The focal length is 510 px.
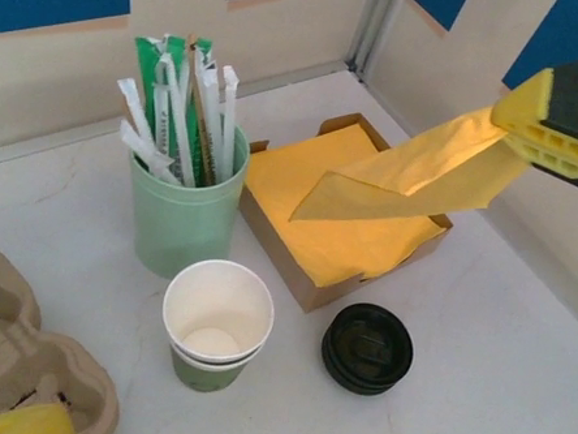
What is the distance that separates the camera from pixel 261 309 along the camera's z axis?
0.437 meters

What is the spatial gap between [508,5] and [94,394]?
0.656m

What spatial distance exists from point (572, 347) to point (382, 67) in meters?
0.534

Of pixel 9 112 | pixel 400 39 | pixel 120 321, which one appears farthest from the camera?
pixel 400 39

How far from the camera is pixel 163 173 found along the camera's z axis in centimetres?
45.0

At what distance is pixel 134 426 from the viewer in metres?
0.461

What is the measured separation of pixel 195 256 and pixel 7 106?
0.289 m

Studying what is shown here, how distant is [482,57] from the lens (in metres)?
0.717

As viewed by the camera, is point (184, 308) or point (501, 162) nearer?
point (501, 162)

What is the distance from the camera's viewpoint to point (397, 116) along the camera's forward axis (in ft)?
2.882

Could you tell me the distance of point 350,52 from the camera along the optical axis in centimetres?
88.5

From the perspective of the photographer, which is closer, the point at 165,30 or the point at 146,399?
the point at 146,399

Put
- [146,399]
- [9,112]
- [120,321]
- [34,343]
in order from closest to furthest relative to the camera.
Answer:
[34,343], [146,399], [120,321], [9,112]

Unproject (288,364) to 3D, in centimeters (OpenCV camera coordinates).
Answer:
(0.0, 15.3, 52.6)

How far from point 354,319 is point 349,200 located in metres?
0.221

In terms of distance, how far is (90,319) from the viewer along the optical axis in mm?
512

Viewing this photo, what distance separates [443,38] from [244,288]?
52.6 centimetres

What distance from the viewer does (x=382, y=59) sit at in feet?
2.866

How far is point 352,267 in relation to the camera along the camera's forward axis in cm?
55.4

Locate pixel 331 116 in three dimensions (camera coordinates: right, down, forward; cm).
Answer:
(6.4, -14.9, 77.1)

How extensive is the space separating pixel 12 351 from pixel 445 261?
0.490 metres

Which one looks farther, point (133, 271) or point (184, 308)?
point (133, 271)

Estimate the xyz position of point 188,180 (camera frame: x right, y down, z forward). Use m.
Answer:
(-0.096, -0.035, 0.501)
